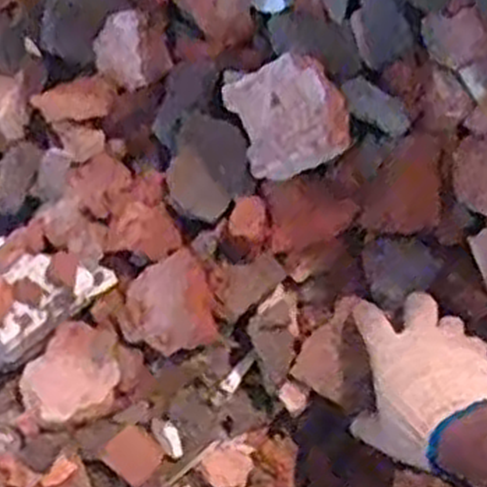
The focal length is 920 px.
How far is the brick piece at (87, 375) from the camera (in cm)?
78.9
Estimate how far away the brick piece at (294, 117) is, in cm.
79.4
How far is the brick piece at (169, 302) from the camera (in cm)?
79.7
